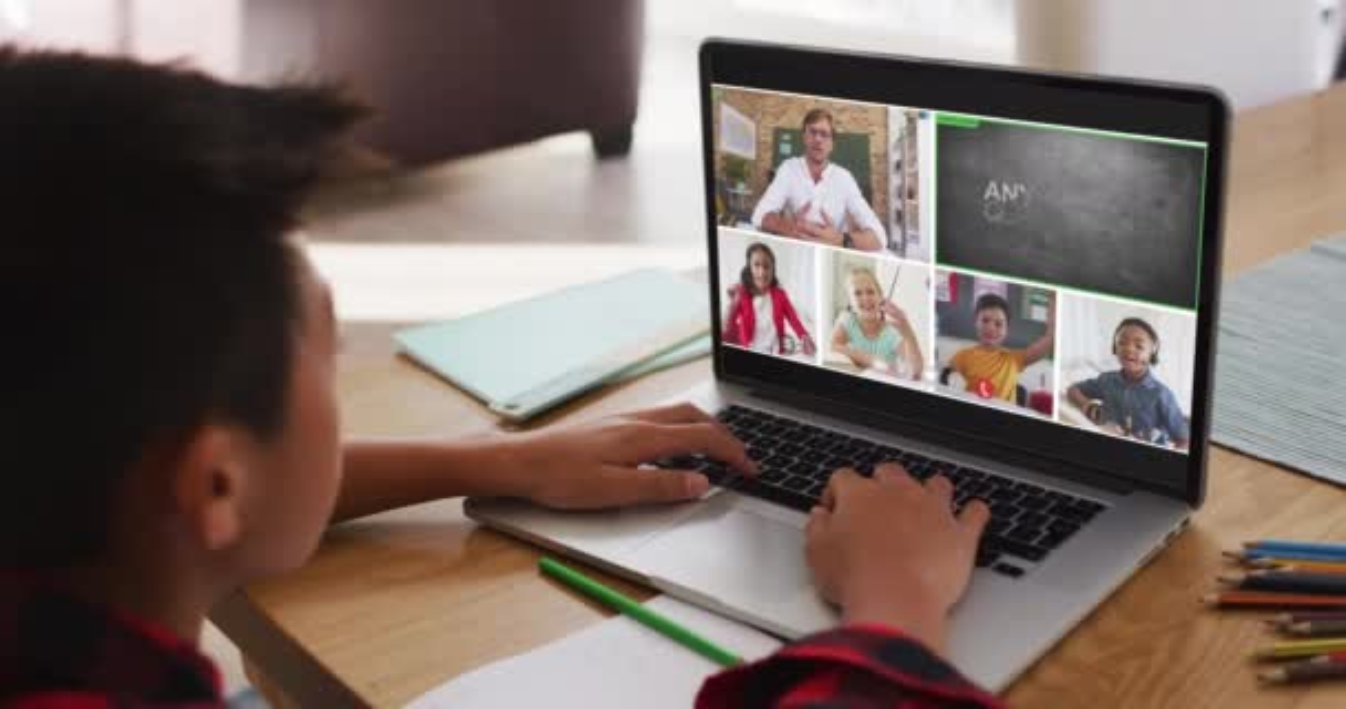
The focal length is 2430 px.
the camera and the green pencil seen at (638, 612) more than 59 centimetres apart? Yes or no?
yes
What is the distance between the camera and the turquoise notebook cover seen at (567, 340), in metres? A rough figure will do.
roughly 1.73 metres
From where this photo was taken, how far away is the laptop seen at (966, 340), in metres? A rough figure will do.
roughly 1.49 metres
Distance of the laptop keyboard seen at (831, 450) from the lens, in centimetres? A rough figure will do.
roughly 151 centimetres
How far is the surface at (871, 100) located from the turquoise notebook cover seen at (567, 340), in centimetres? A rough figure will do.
roughly 34 centimetres
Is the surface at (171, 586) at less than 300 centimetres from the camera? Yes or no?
yes
